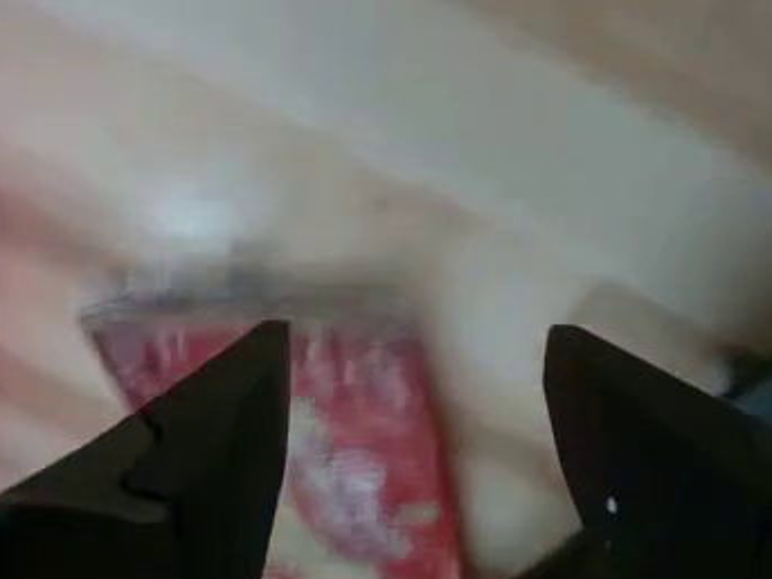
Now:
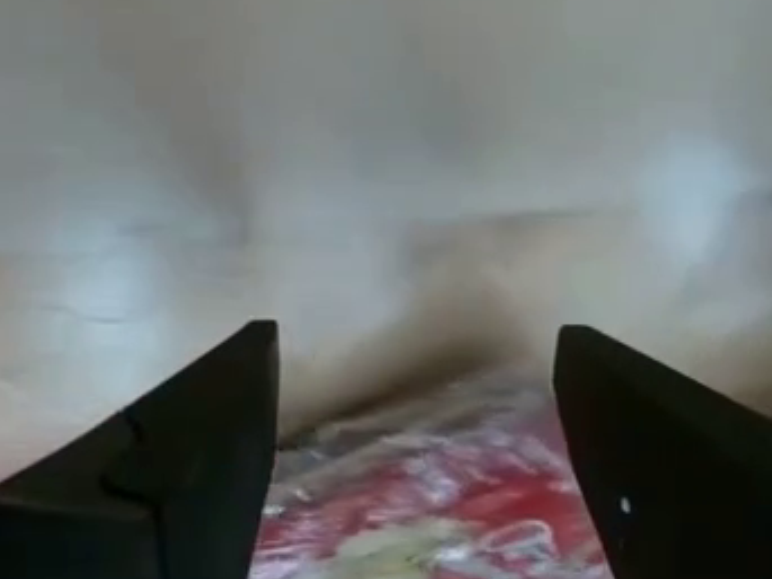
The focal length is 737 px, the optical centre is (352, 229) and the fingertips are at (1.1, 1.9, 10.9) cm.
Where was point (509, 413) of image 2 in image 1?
[390, 335]
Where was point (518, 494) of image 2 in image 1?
[378, 422]
